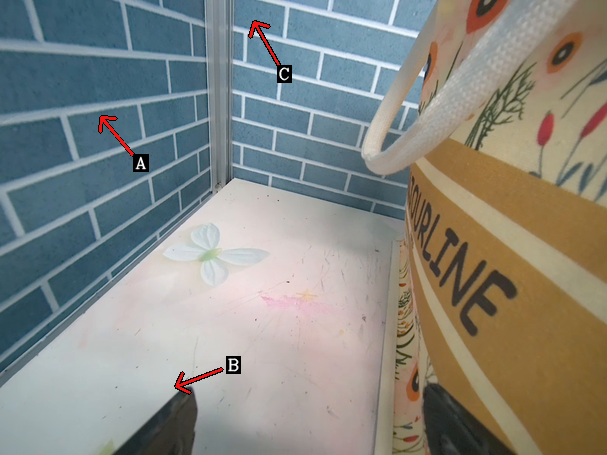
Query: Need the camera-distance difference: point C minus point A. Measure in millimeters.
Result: Close to 160 millimetres.
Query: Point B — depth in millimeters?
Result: Around 184 millimetres.
